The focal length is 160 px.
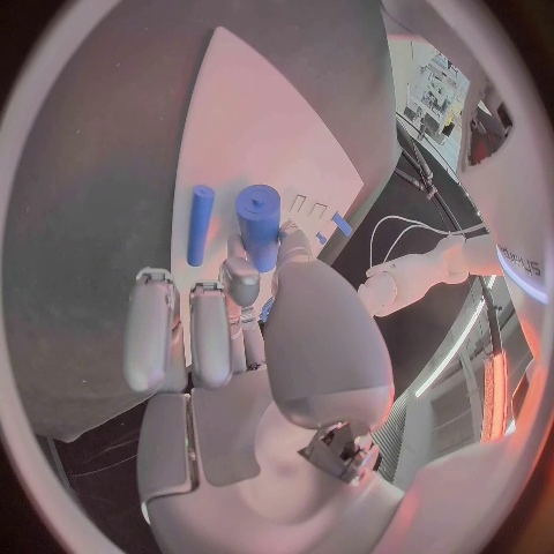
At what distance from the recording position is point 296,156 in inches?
5.08

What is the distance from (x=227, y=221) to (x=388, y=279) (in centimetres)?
39.0

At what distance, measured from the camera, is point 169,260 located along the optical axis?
11.3 centimetres

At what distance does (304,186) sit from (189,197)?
0.13m

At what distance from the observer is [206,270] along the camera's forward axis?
0.492 feet

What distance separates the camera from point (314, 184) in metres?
0.18

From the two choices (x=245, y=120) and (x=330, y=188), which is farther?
(x=330, y=188)

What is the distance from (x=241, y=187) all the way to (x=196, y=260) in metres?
0.06

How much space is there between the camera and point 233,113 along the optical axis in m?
0.07

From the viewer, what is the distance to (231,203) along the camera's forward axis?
0.12 m

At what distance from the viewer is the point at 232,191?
11.2cm

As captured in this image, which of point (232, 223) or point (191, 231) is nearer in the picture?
point (191, 231)

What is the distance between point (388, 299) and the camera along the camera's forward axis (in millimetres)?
320

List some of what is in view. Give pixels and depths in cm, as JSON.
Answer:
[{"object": "slim blue rod", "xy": [202, 225], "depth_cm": 9.4}]

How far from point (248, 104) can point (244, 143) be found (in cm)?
2.2

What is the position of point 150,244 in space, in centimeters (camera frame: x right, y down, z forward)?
(-8.8, -1.9, 9.2)

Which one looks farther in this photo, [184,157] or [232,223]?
[232,223]

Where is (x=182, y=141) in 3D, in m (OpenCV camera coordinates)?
(-0.050, -0.061, 0.066)
